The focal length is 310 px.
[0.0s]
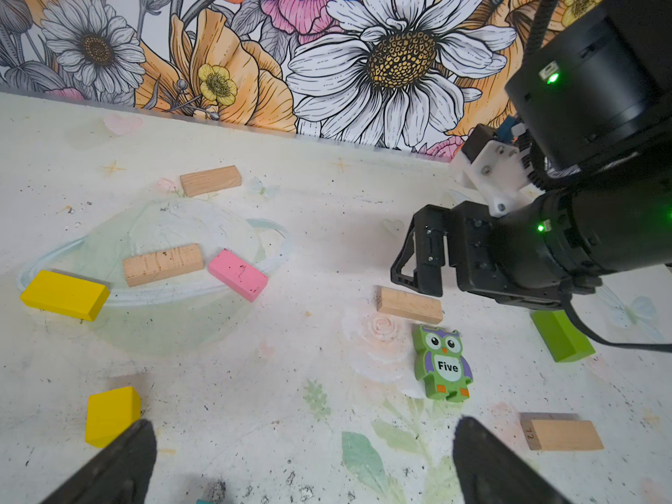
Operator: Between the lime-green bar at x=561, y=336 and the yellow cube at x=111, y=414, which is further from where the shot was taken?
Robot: the lime-green bar
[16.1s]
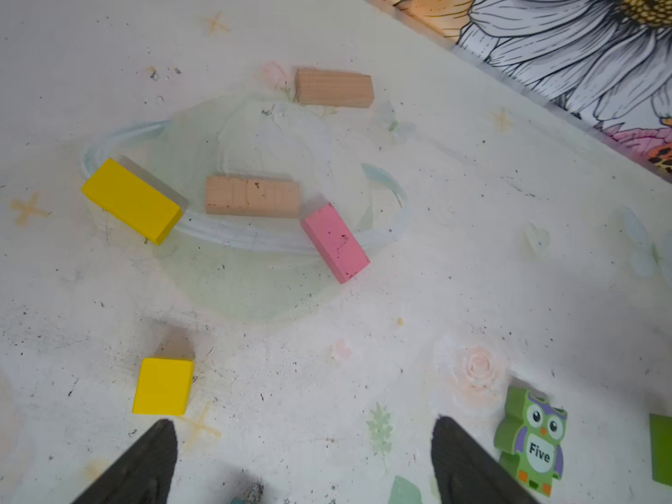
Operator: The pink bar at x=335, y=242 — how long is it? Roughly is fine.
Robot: 60 mm
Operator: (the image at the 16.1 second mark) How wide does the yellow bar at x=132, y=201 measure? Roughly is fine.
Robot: 31 mm
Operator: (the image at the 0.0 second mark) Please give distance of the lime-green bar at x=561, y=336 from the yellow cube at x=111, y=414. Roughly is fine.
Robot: 468 mm
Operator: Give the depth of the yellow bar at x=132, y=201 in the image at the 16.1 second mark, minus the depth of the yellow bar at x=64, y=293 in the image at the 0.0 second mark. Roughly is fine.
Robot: -60 mm
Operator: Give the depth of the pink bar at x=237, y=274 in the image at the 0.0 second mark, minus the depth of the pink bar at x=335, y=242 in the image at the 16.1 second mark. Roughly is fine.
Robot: 75 mm
